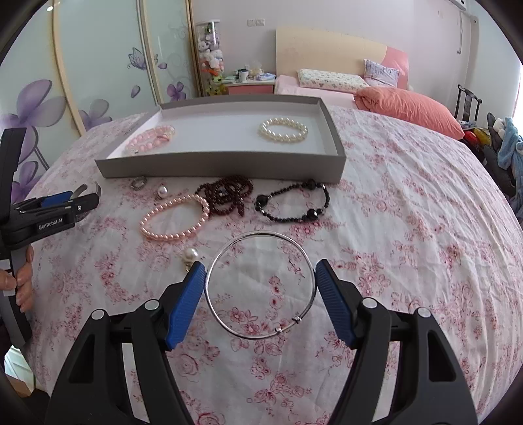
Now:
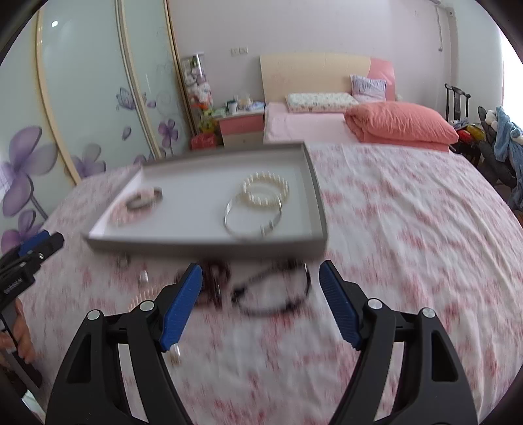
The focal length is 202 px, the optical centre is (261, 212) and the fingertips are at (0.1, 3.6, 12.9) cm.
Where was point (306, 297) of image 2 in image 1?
[325, 211]
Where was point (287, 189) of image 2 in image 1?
[305, 128]
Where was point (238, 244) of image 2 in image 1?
[261, 152]
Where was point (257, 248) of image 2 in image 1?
[279, 163]
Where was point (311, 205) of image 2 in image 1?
[326, 143]
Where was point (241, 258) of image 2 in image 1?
[263, 178]
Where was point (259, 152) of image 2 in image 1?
[276, 101]
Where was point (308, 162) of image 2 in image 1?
[323, 112]
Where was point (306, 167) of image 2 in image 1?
[321, 117]
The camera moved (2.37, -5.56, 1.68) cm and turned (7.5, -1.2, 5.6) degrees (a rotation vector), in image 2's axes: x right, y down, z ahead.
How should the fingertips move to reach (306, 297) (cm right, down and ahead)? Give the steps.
Same point in image 1: (325, 211)
Lens distortion: too large to triangulate
Depth by eye ≈ 15.7 cm
Right of the camera ≈ 3.8 cm
Down from the camera ≈ 7.2 cm
Offset = (right, down, depth) − fingertips = (3.8, 7.2, 15.7) − (0.1, 3.6, 12.9) = (3.7, 3.6, 2.8) cm
Between the fingers? no
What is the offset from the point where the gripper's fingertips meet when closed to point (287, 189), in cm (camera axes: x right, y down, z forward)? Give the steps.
Same point in image 1: (305, 128)
Lens distortion: too large to triangulate
Depth by eye ≈ 26.0 cm
Right of the camera = (x − centre x) × depth ÷ focal length = (287 − 261) × 26.0 ÷ 202 = 3.3 cm
Down from the camera = (y − centre y) × depth ÷ focal length = (189 − 212) × 26.0 ÷ 202 = -3.0 cm
Offset = (right, down, depth) − fingertips = (3.3, -3.0, 26.0) − (0.1, 3.6, 12.9) = (3.2, -6.6, 13.1) cm
Between the fingers? no
